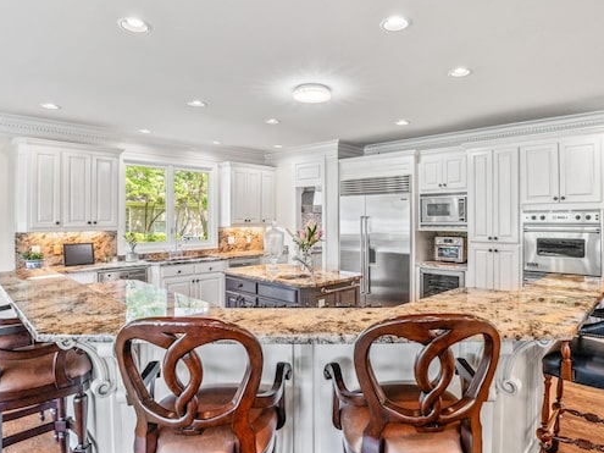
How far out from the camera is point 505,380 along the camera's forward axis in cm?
154

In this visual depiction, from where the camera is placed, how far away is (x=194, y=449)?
3.98 ft

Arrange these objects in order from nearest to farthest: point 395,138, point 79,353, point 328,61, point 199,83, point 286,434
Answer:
point 286,434
point 79,353
point 328,61
point 199,83
point 395,138

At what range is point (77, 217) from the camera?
16.1 feet

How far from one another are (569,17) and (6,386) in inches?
131

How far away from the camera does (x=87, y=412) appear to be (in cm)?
206

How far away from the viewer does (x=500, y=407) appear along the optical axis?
1.77m

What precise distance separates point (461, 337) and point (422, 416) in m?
0.28

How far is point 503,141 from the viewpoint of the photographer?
4421 mm

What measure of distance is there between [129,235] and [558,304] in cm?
507

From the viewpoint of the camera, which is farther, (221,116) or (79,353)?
(221,116)

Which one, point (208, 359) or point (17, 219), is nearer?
point (208, 359)

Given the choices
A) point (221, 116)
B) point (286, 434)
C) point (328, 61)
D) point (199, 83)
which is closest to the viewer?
point (286, 434)

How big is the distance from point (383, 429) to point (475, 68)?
270cm

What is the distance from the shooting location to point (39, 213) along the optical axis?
458 centimetres

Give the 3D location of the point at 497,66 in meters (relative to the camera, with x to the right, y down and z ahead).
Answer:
(1.43, -1.17, 2.89)

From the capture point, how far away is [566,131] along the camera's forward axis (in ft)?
13.3

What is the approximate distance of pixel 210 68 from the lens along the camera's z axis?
3064mm

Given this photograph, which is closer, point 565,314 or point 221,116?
point 565,314

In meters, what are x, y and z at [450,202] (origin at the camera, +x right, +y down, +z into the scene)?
(1.84, -0.30, 4.89)

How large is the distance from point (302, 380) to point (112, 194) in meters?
4.38

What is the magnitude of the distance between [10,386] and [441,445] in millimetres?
1768

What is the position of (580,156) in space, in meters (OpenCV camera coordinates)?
(2.81, -0.70, 3.94)
